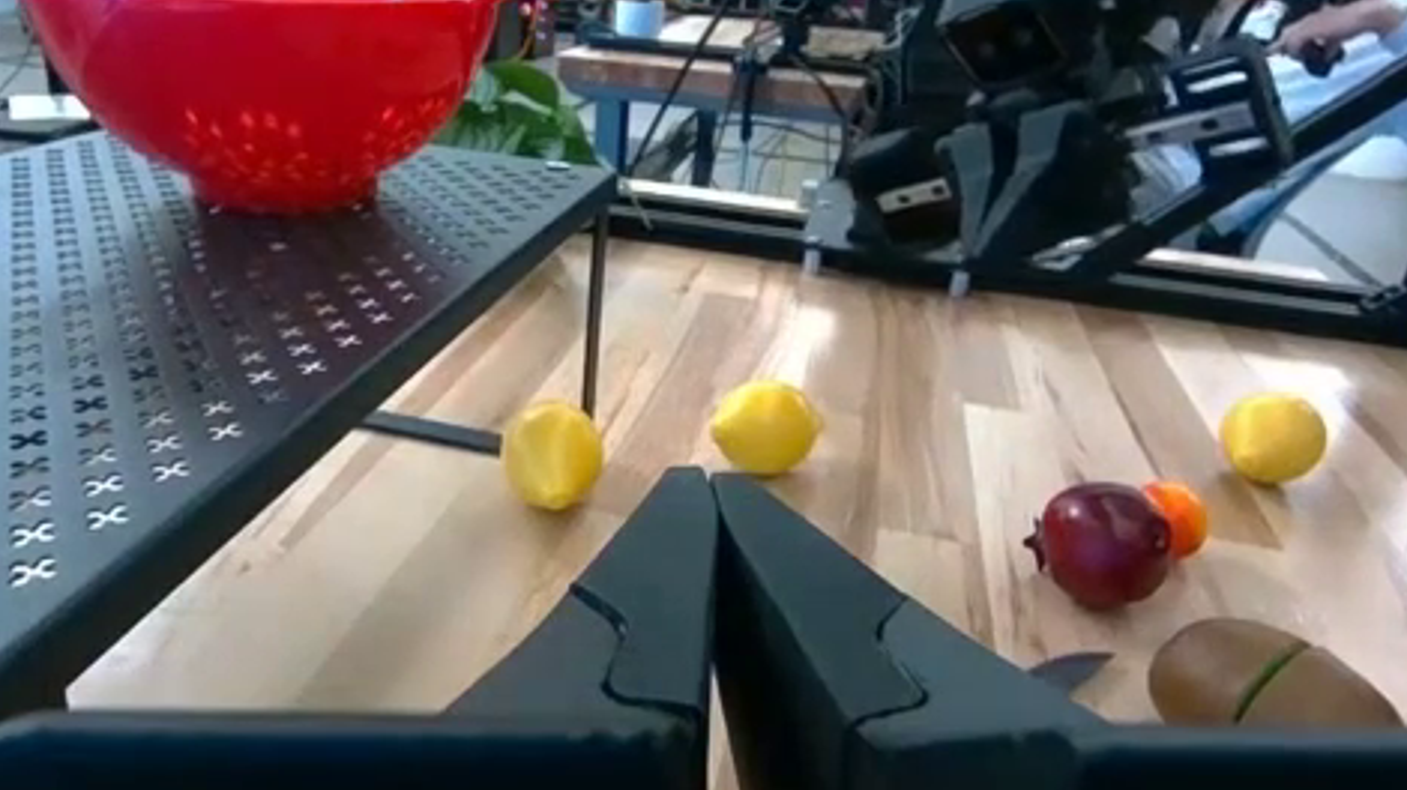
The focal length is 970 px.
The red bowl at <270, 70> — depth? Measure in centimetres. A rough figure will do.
I'd estimate 27 centimetres.
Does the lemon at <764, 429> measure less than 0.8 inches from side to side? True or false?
false
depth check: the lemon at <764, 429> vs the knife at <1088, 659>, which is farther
Farther: the lemon
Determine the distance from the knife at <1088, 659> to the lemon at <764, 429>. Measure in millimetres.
It comes to 163 millimetres.
